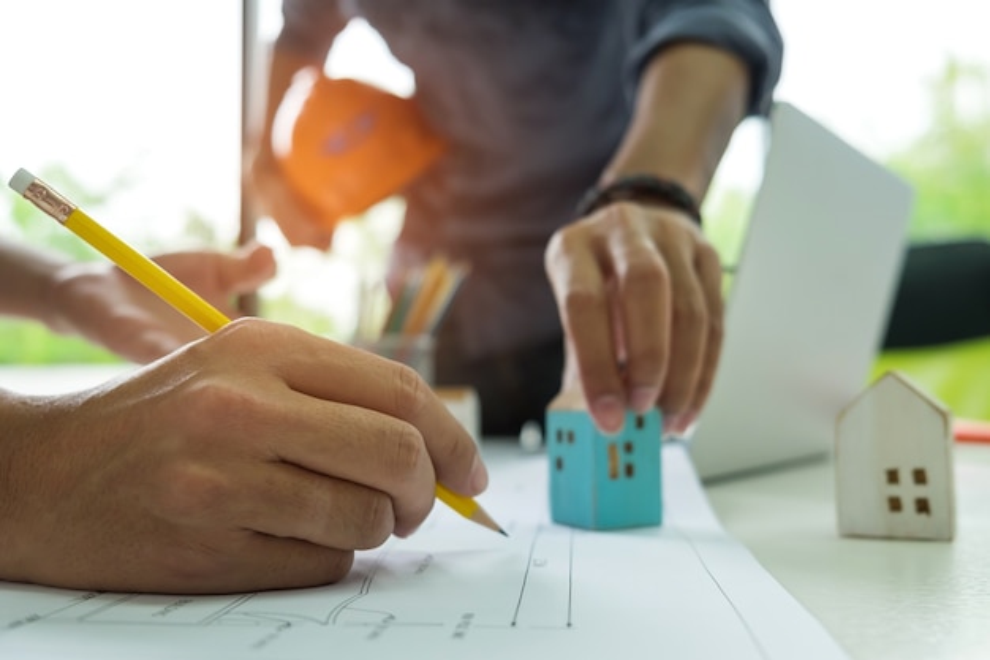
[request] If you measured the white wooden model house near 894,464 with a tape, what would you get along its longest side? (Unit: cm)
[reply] 8.4 cm.
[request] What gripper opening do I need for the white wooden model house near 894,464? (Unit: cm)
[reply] 5.9 cm.
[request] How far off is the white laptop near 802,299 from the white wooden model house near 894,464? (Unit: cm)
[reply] 18.5 cm.
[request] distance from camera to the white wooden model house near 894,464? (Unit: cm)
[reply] 70.9 cm.
